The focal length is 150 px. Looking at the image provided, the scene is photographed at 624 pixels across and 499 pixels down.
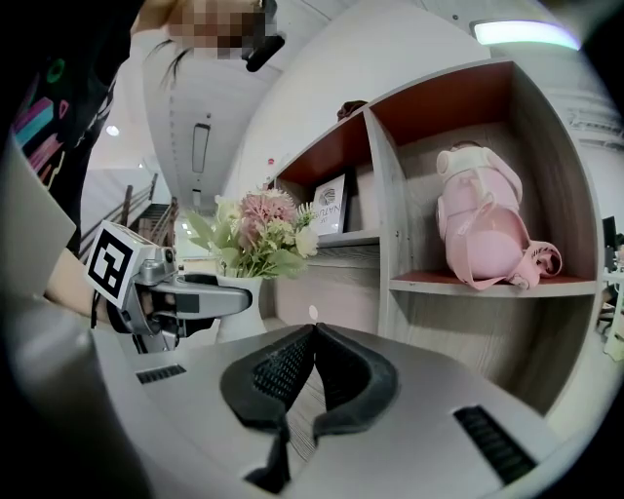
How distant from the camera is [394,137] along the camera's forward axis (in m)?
0.24

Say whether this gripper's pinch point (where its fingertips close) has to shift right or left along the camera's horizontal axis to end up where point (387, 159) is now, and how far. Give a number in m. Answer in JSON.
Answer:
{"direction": "right", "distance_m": 0.125}

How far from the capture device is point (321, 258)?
44.2 cm

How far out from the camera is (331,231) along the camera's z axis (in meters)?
0.36

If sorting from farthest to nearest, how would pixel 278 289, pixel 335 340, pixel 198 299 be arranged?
pixel 278 289 > pixel 198 299 > pixel 335 340

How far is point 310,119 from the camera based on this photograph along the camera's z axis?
471 millimetres

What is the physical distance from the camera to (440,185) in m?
0.21

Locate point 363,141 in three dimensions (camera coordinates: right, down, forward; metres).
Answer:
(0.105, -0.228, 0.267)

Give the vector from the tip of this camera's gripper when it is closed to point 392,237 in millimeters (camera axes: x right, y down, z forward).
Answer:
(112, -67, 77)

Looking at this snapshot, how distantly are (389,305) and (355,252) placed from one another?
0.628ft

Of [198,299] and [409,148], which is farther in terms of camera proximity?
[409,148]

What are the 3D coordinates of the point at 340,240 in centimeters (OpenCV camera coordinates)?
(4.2, -1.2, 23.0)

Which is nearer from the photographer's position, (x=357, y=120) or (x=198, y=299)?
(x=198, y=299)

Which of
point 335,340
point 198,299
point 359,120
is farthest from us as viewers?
point 359,120

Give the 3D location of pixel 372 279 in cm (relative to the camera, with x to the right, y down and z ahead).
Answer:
(13.4, 7.1, 32.0)

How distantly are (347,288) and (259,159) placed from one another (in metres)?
0.95

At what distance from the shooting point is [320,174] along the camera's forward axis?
0.41 metres

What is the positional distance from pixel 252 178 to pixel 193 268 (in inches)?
34.42

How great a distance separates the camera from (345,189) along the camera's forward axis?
35.5cm

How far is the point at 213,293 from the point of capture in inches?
4.69

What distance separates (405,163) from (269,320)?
2.534ft

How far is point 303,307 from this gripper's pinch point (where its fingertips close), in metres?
0.43

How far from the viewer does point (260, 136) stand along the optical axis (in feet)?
2.93

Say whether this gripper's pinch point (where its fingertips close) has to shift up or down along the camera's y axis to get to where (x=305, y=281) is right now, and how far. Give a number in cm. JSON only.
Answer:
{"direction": "down", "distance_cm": 6.2}

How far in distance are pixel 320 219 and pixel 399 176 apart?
224 mm

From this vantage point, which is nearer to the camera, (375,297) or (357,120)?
(357,120)

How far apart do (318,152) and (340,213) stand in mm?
156
